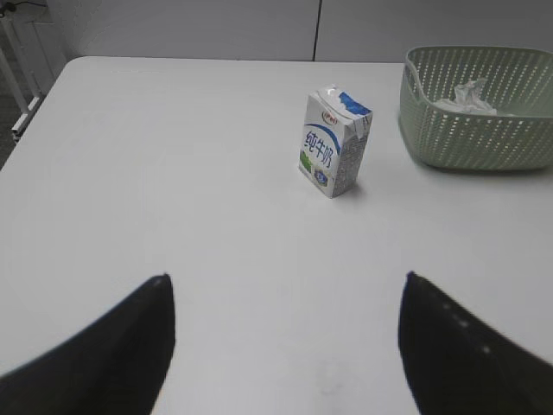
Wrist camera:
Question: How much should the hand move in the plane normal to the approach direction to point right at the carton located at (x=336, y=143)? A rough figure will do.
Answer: 0.05 m right and 0.03 m down

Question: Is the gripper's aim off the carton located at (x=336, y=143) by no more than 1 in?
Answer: No

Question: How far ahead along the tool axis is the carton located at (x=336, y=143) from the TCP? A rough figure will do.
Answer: 0.33 m

